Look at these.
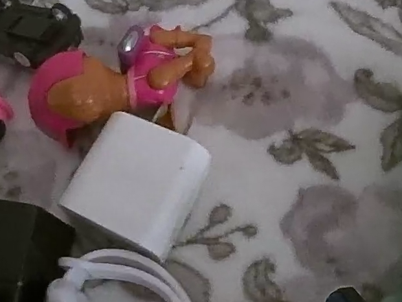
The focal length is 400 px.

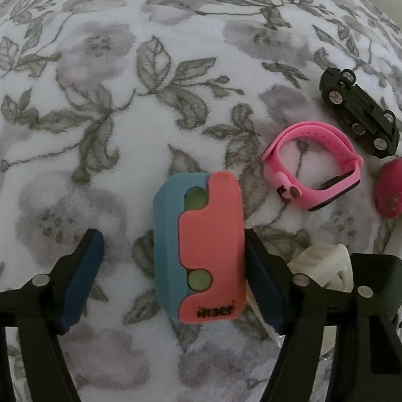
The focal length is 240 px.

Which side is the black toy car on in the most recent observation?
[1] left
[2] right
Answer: [2] right
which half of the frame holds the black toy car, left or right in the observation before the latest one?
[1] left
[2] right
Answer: [1] left
